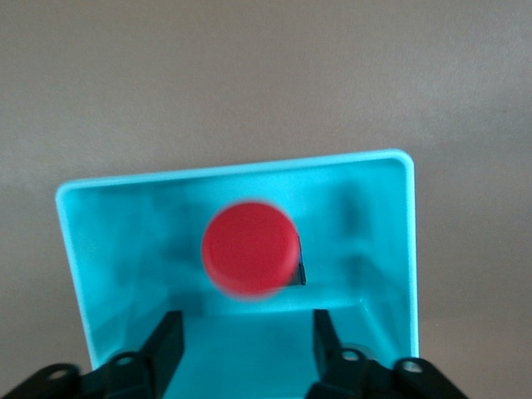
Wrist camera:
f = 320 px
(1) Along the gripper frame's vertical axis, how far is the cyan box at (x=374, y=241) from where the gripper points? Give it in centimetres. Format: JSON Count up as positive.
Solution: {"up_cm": 4.0}
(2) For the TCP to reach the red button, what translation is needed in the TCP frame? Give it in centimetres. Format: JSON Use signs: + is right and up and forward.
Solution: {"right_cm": 0.5, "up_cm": 5.4, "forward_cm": -6.0}
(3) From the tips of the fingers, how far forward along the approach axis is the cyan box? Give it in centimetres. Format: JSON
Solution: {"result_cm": 1.4}
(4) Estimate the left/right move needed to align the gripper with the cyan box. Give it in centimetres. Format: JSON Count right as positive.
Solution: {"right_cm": 6.8}
